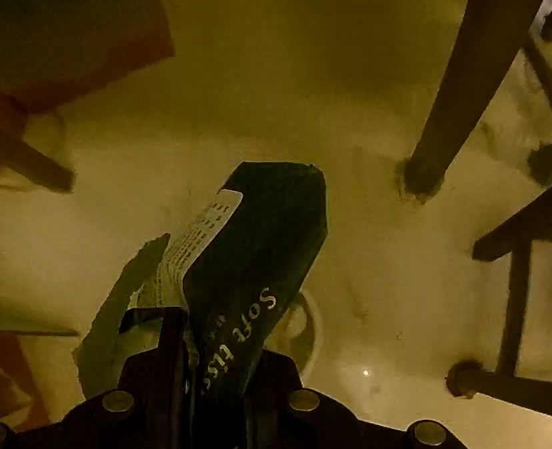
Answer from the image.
Operator: What's the depth of the point at (179, 182) in this frame in centimetres? A rough figure will do.
Robot: 70
Operator: How far off is the point at (199, 280) from whoever took this picture in centimetres? A rough figure will do.
Robot: 10
Operator: depth from camera for the point at (129, 161)
[centimetres] A rough figure will do.
Robot: 72
Operator: From the camera, how far is the point at (147, 13) in centimetres? A rough figure will do.
Robot: 65
Operator: please estimate depth for the point at (547, 186)
[centimetres] A rough figure will do.
Robot: 63
Operator: Find the depth of the point at (516, 239). [centimetres] A rough figure will do.
Robot: 48
Operator: Depth estimate for the point at (446, 60), please. [centimetres] A rough figure will do.
Robot: 71
Operator: Distance from the point at (199, 280) to the point at (129, 161) in centimetres? A rough figure will do.
Robot: 68
